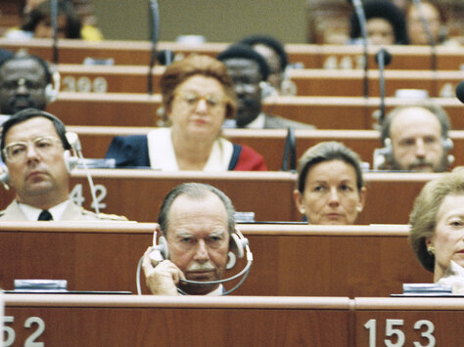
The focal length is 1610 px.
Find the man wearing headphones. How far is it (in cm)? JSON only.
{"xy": [192, 241], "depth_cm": 361.9}
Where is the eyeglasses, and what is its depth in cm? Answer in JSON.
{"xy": [198, 99], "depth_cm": 464.6}
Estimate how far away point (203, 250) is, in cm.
360.3
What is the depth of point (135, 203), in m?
4.27
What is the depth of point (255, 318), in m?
3.14
